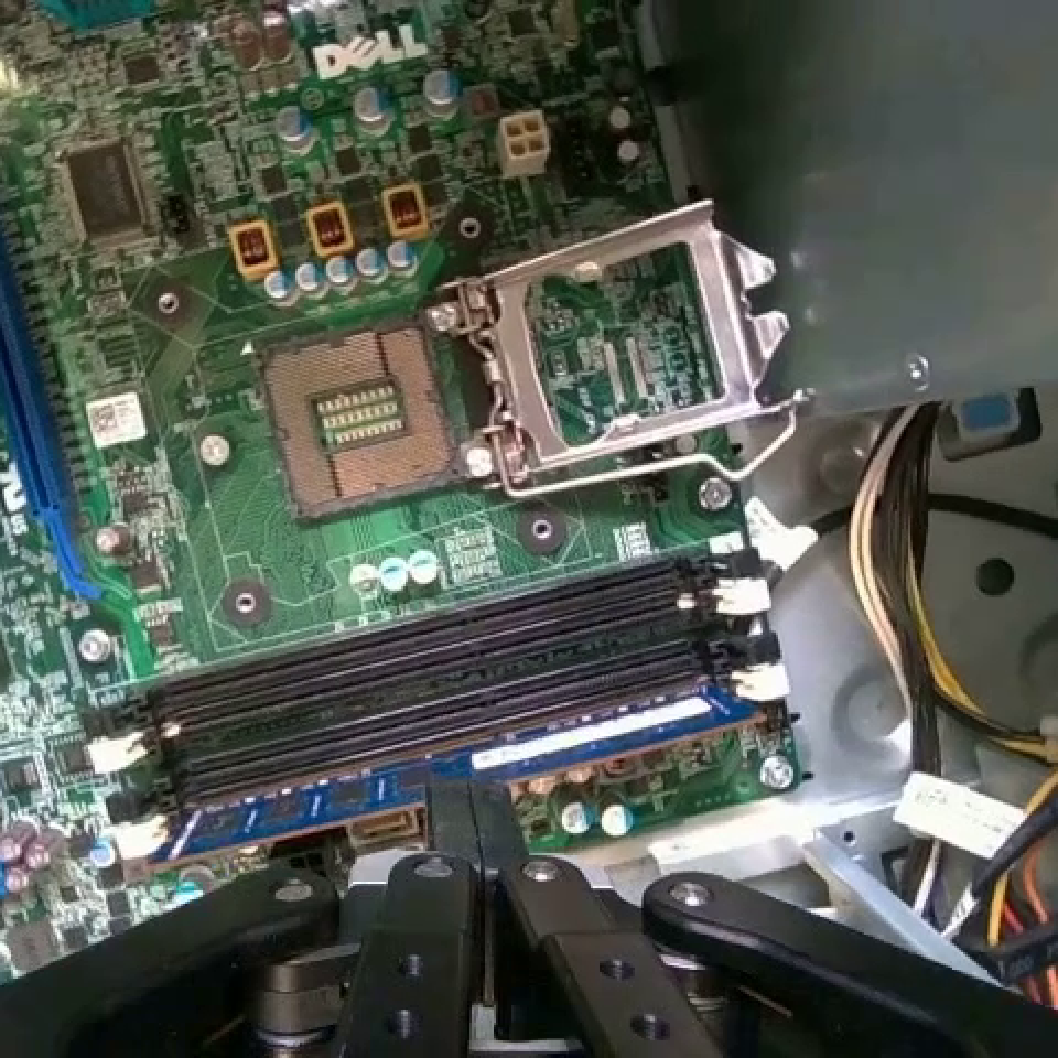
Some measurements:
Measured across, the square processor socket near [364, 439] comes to 4 centimeters.
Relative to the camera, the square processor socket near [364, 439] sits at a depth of 21 centimeters.
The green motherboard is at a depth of 21 centimeters.
